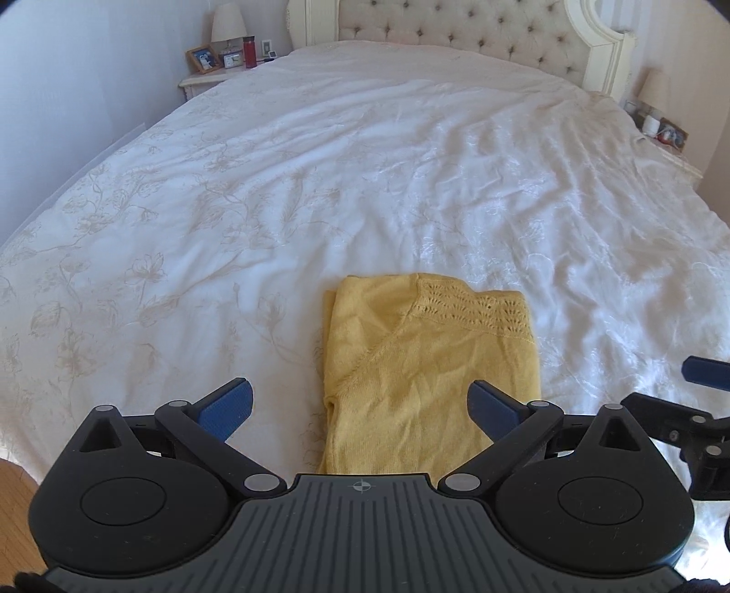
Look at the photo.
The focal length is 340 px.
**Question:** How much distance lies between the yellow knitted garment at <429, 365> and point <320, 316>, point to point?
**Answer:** 12.4 centimetres.

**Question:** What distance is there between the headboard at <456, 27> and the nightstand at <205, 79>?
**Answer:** 127.6 centimetres.

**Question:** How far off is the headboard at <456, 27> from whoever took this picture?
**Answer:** 119.8 centimetres.

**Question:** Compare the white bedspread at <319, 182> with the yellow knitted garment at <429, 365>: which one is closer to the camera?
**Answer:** The yellow knitted garment.

